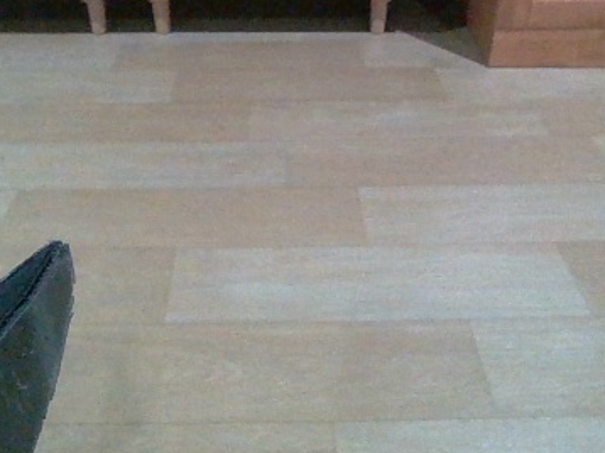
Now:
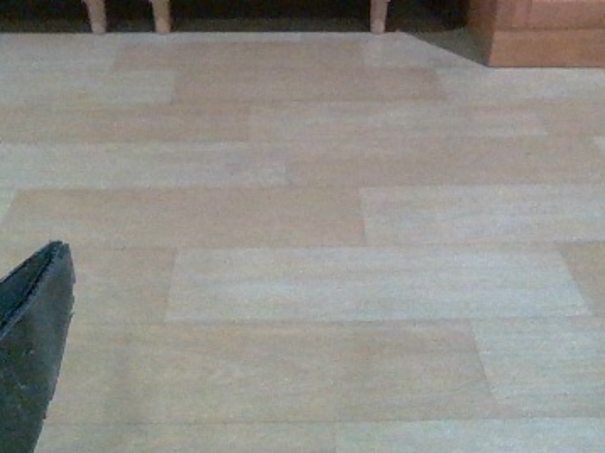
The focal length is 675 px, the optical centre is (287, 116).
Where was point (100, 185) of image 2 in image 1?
[100, 185]
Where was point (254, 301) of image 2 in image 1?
[254, 301]
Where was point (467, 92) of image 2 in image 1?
[467, 92]
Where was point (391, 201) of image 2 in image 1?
[391, 201]
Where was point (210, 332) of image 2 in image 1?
[210, 332]
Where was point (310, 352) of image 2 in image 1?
[309, 352]
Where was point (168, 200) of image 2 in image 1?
[167, 200]
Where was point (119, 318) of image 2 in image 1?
[118, 318]
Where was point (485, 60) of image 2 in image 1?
[485, 59]
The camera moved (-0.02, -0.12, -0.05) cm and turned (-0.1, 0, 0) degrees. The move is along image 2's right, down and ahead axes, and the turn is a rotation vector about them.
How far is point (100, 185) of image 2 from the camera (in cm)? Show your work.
In image 1: (100, 185)
Lens distortion: small
With the camera's turn undone = (100, 185) rotated by (0.1, 0, 0) degrees = (100, 184)
Disparity in y = 184 - 185 = -1 px, too small to triangulate
Depth by eye ~ 98.0 cm
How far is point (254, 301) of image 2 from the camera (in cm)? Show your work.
In image 1: (254, 301)
Lens distortion: small
With the camera's turn undone = (254, 301) rotated by (0.1, 0, 0) degrees = (254, 300)
Disparity in y = 300 - 301 = -1 px, too small to triangulate
Depth by eye ~ 79.6 cm
